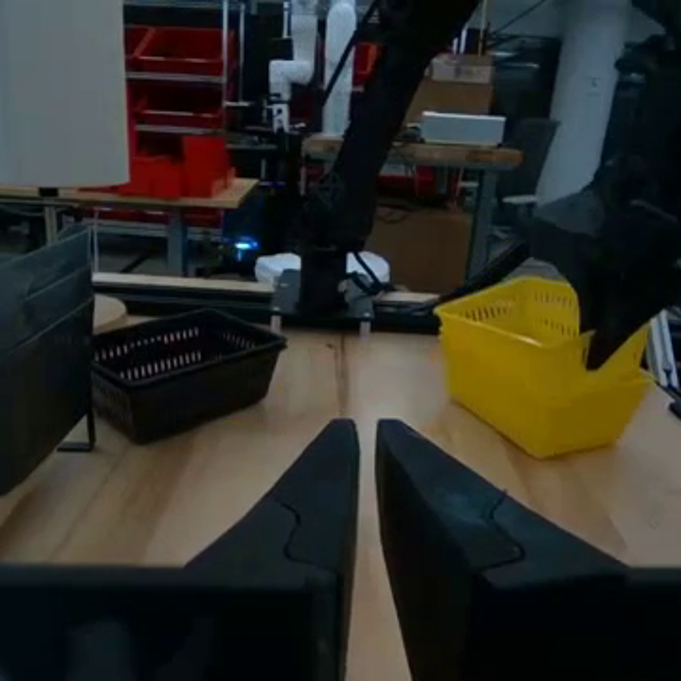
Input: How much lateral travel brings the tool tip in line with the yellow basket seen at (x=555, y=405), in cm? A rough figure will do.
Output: That's 17 cm right.
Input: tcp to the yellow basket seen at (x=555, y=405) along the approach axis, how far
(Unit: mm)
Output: Close to 341 mm.
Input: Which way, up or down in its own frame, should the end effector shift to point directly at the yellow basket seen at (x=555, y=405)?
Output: It's down in the gripper's frame.
